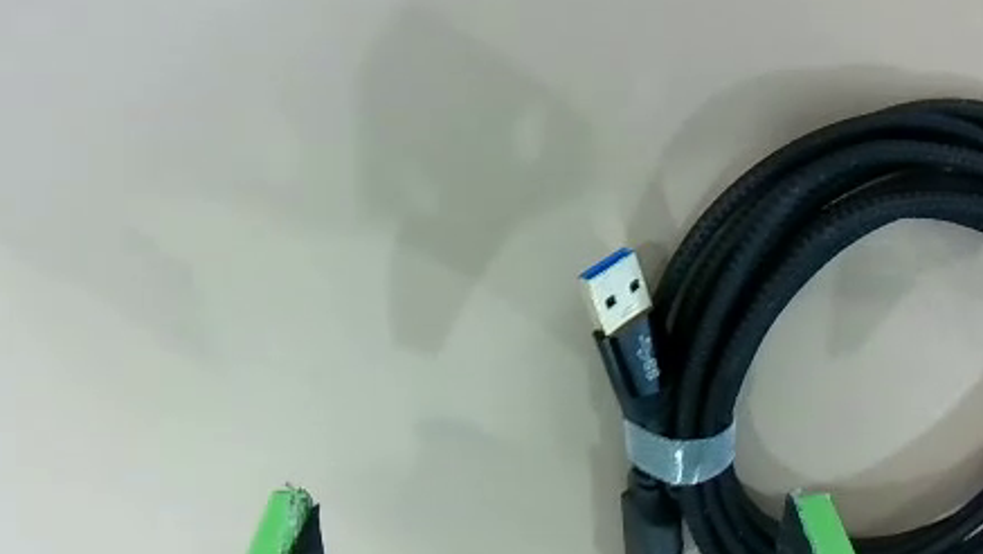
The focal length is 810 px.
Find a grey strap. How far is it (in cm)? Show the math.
Pixel: (682, 462)
Edges: (628, 453), (733, 455)
Apparent size = sqrt((733 - 628)^2 + (455 - 453)^2) = 105 px
Physical size: about 2.2 cm
Distance from the camera = focal length * physical size / apparent size = 810 * 2.2 / 105 = 17.0 cm
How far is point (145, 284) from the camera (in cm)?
16.9
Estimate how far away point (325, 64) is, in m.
0.15
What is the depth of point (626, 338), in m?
0.15
